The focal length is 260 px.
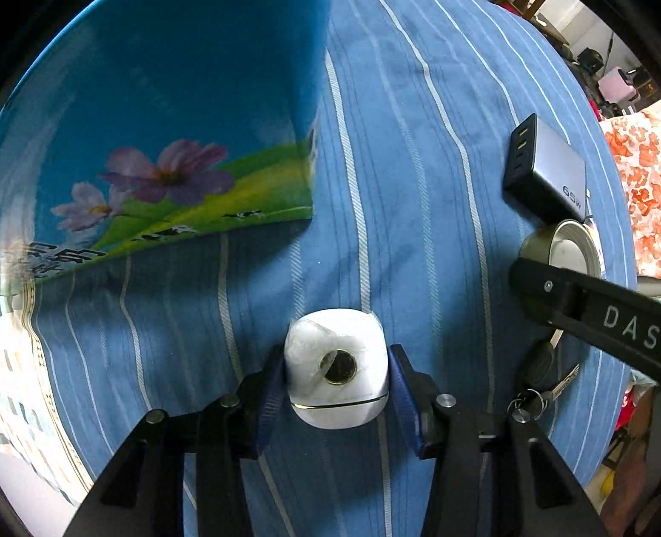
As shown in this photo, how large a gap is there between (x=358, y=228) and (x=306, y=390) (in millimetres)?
82

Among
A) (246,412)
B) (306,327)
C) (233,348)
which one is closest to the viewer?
(246,412)

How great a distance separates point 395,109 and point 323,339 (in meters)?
0.140

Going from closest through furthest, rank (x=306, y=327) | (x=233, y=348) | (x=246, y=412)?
(x=246, y=412), (x=306, y=327), (x=233, y=348)

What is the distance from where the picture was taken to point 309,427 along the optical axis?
12.3 centimetres

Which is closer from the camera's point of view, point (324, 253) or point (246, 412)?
point (246, 412)

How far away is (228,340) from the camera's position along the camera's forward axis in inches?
4.95

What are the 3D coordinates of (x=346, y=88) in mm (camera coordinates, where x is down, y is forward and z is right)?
(-116, 139, 9)

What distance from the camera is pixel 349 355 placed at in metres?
0.100

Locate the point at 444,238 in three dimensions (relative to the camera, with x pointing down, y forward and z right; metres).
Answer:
(-0.017, 0.133, 0.062)

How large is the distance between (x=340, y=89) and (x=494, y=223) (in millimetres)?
127

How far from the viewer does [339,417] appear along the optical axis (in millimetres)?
95

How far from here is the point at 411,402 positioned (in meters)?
0.073

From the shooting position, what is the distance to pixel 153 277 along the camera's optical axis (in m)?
0.127

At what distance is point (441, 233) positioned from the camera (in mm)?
133

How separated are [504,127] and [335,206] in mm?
145

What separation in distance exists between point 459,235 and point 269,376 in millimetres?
120

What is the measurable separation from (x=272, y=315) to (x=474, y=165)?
0.489 feet

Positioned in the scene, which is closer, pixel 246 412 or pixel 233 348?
pixel 246 412

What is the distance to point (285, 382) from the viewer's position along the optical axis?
10.2cm

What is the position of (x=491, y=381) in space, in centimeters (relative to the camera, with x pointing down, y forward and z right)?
(6.8, 12.7, 9.9)

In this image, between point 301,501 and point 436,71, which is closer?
point 301,501

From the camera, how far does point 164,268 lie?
128mm
